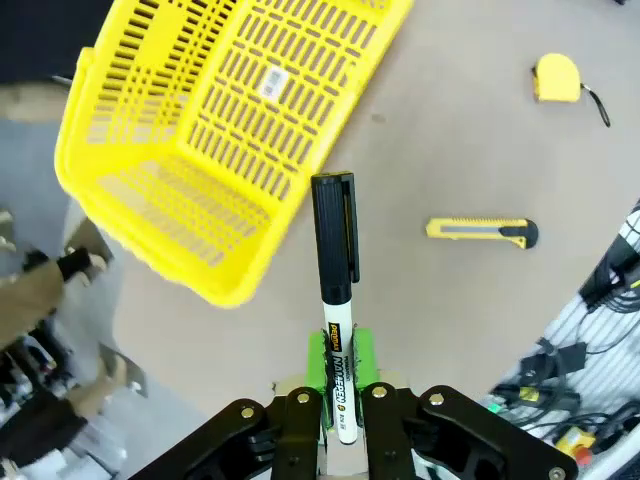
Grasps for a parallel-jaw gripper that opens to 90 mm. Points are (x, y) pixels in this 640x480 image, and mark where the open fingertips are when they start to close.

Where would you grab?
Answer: [[476, 249], [483, 206]]

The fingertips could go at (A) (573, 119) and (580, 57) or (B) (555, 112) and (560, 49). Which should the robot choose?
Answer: B

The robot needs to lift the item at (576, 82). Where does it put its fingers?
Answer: [[525, 76], [581, 81]]

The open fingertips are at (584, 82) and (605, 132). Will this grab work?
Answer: Yes

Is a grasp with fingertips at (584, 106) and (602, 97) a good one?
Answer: Yes

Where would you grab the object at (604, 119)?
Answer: [[582, 116], [610, 104]]

